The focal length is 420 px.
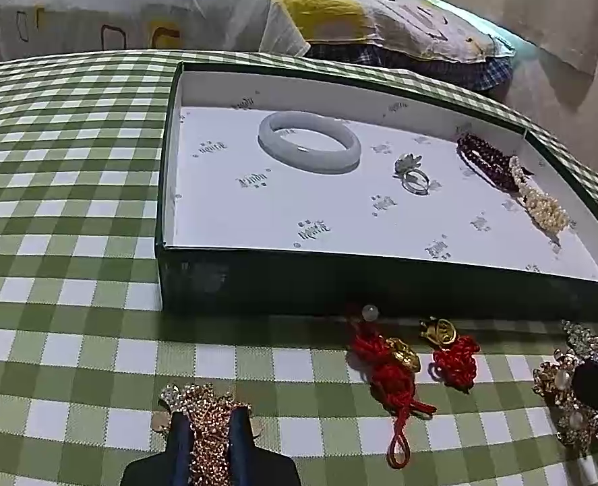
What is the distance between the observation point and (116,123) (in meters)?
0.266

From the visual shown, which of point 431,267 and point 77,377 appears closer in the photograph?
point 77,377

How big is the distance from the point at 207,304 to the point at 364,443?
7.7cm

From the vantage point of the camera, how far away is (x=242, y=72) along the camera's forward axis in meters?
0.296

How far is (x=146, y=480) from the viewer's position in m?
0.076

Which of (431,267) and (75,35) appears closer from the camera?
(431,267)

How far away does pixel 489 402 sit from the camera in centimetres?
15.7

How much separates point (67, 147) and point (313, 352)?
0.201 metres

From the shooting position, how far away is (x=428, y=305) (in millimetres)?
174

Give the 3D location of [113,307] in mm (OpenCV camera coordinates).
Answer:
(-73, 24, 150)

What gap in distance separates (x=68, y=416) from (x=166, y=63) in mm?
367

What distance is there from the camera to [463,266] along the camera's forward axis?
0.518 feet

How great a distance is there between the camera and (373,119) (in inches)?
13.33

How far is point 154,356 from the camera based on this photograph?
13.8 centimetres

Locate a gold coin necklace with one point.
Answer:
(210, 457)

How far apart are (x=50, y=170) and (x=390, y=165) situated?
0.221 metres

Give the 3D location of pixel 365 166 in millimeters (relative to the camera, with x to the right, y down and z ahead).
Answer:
(46, -52, 276)

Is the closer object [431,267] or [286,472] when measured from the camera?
[286,472]
